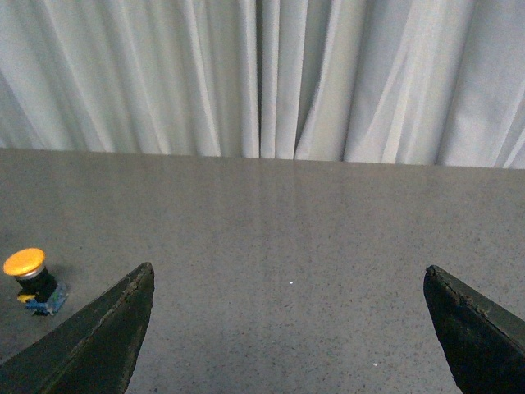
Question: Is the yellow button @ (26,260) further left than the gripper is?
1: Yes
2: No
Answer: 1

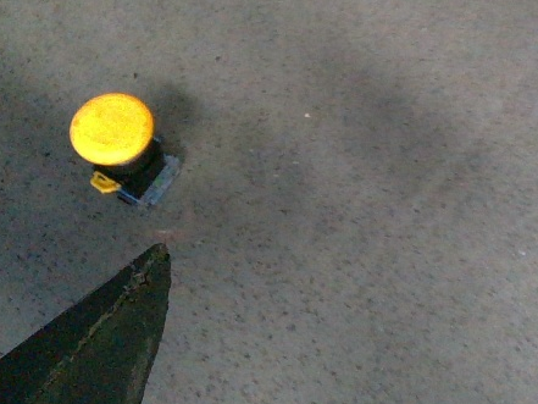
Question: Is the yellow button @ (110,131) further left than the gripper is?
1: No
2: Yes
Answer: 2

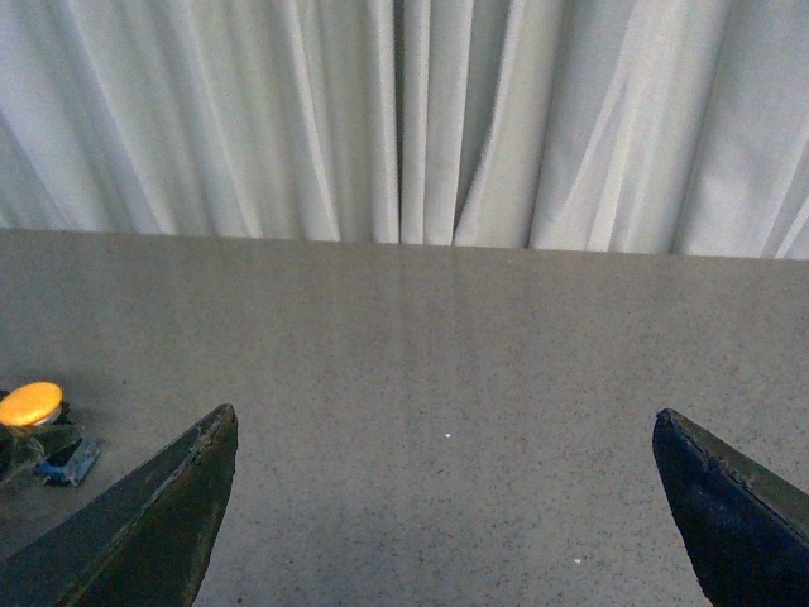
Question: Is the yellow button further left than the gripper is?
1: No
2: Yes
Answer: 2

